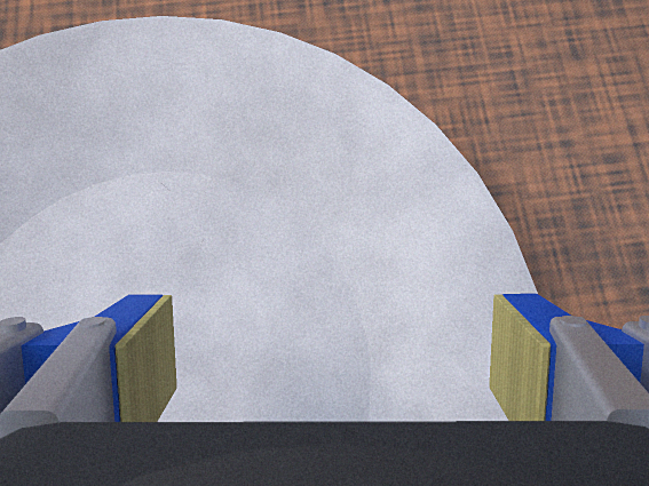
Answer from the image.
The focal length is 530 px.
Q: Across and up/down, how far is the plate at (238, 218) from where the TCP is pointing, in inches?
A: 1.3 in to the left, then 0.7 in up
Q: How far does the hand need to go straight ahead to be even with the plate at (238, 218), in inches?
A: 2.5 in
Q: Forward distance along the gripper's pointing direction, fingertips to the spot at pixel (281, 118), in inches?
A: 2.8 in
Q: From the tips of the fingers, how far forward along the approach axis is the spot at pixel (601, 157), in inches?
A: 3.2 in
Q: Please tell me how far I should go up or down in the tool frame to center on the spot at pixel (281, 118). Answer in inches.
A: 2.1 in up
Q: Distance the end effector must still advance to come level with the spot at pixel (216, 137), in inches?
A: 2.9 in
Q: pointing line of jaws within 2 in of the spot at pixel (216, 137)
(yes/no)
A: no
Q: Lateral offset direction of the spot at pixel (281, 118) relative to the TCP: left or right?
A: left
